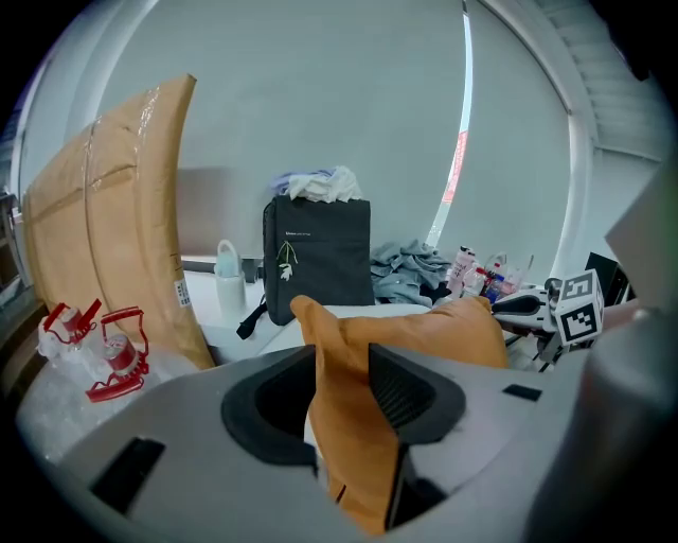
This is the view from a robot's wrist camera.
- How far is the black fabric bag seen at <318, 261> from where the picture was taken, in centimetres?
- Maybe 43.2 cm.
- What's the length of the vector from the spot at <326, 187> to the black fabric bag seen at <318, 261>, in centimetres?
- Estimated: 20.4 cm.
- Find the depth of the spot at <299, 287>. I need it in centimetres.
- About 41.4 cm.
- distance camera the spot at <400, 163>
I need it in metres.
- Approximately 0.519 m.
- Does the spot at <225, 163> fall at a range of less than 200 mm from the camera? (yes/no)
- No.
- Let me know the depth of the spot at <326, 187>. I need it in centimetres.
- Approximately 40.3 cm.
